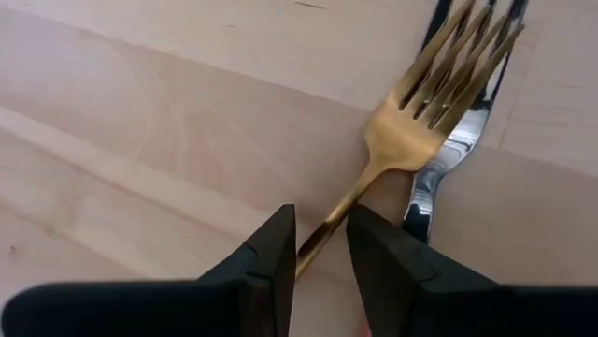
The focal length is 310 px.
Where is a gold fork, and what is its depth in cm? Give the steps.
Position in the image: (412, 125)
Endpoints: (369, 122), (426, 163)
Span in the image = sqrt((426 - 369)**2 + (163 - 122)**2) = 70 px
Actual span ~ 2.3 cm
Distance from the camera = focal length * actual span / span in the image = 310 * 2.3 / 70 = 10.2 cm
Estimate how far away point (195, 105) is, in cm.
12.2
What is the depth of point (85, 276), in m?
0.139
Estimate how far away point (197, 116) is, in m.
0.122
